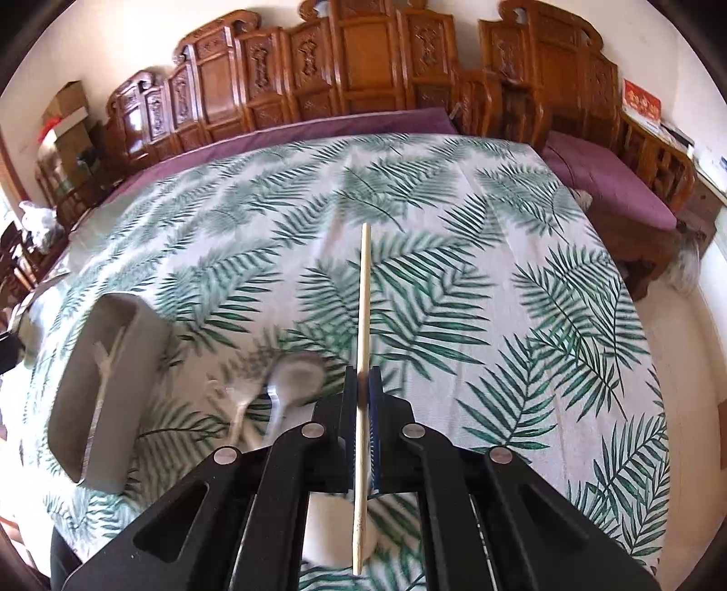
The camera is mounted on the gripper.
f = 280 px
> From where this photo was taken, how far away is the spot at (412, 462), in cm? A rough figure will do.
about 7 centimeters
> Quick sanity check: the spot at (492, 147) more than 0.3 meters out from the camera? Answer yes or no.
yes
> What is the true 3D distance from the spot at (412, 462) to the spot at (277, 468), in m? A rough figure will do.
about 0.04 meters
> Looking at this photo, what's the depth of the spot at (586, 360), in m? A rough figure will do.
about 0.18 meters
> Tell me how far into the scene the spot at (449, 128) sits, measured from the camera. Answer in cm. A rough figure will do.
about 74 centimeters
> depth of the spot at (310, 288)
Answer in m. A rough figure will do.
about 0.26 meters
